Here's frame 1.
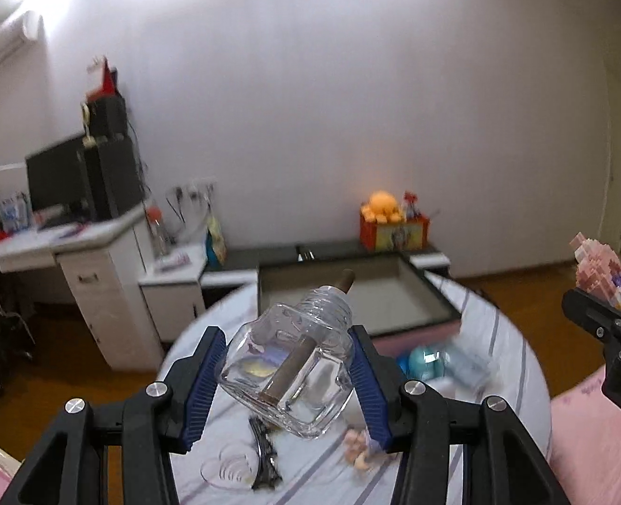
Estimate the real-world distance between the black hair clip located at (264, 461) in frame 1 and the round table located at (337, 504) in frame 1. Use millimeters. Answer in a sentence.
As the crow flies, the black hair clip located at (264, 461) in frame 1 to the round table located at (337, 504) in frame 1 is 85 millimetres.
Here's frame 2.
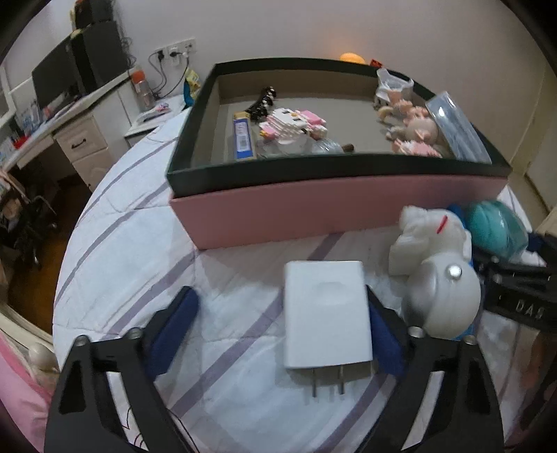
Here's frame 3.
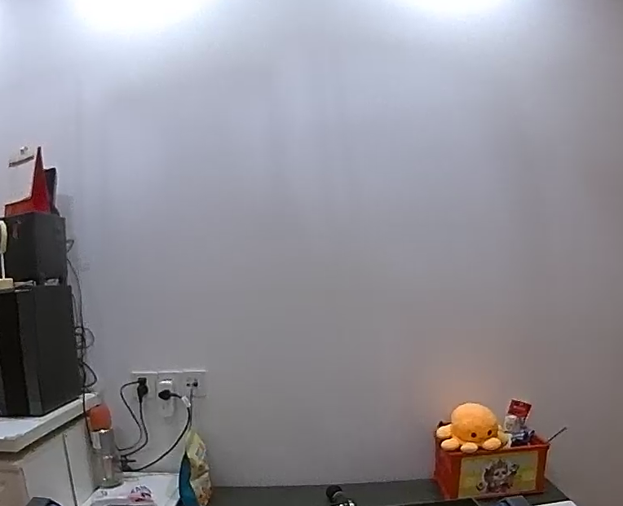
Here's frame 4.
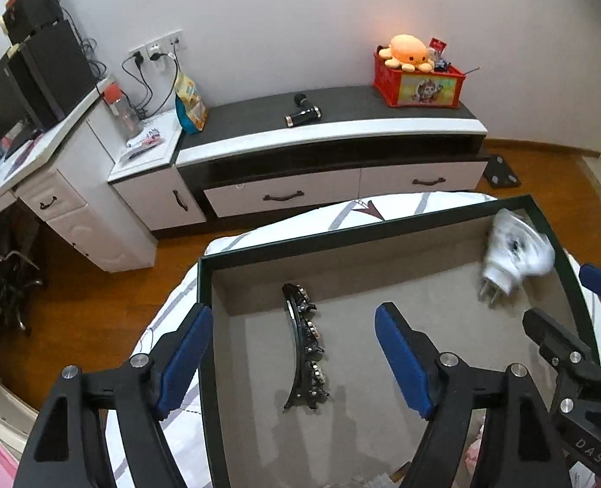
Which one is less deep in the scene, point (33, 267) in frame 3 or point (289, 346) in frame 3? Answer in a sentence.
Comparing how far point (33, 267) in frame 3 and point (289, 346) in frame 3 are from the camera, the nearer is point (33, 267) in frame 3.
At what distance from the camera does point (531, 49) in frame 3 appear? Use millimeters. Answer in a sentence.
Point (531, 49) in frame 3 is at a depth of 1625 millimetres.
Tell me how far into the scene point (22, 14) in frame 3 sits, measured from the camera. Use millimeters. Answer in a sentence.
The distance between the lens and point (22, 14) in frame 3 is 1642 millimetres.
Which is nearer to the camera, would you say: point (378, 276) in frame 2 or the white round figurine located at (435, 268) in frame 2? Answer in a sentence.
Of point (378, 276) in frame 2 and the white round figurine located at (435, 268) in frame 2, the one in front from the camera's view is the white round figurine located at (435, 268) in frame 2.
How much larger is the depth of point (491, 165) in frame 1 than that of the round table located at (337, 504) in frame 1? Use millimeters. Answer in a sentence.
The camera's distance to point (491, 165) in frame 1 is greater than its distance to the round table located at (337, 504) in frame 1 by 1322 millimetres.
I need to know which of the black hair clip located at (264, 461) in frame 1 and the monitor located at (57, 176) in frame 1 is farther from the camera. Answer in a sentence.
Of the pair the black hair clip located at (264, 461) in frame 1 and the monitor located at (57, 176) in frame 1, the one farther out is the monitor.
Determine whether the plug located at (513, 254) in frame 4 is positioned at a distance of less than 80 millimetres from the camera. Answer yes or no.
no
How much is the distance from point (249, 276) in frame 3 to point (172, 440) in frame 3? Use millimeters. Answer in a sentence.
The real-world distance between point (249, 276) in frame 3 and point (172, 440) in frame 3 is approximately 584 millimetres.
